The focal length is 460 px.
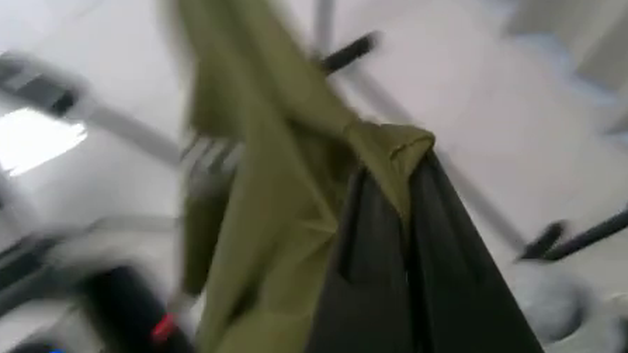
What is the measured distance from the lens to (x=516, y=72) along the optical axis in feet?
4.215

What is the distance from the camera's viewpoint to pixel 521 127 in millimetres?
1204

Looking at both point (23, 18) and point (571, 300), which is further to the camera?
point (23, 18)

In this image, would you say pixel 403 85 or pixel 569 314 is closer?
pixel 569 314

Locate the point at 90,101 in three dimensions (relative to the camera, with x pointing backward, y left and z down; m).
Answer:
(-1.168, 0.552, -0.186)

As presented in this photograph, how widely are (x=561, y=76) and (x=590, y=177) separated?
0.335m

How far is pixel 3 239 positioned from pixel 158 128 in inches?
25.13

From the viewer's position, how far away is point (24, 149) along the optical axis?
110.8 cm

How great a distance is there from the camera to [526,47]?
1.329 m

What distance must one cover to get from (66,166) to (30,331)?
66.8 cm

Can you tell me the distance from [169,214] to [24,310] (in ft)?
1.773

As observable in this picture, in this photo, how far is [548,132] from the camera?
1.201 m

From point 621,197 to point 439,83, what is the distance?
57.3 centimetres

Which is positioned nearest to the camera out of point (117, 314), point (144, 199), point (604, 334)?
point (604, 334)

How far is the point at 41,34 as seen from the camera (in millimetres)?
1253

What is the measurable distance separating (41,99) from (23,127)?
0.081 metres

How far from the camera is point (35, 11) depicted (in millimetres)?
1285

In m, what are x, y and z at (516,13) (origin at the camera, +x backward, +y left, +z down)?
(-1.283, -0.604, -0.487)

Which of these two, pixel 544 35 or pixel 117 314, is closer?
pixel 117 314

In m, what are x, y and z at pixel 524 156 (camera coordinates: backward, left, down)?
(-1.166, -0.565, -0.052)

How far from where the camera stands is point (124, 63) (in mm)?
1232

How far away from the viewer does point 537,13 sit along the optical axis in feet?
4.120

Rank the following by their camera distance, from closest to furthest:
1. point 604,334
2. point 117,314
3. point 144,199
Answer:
1. point 604,334
2. point 117,314
3. point 144,199
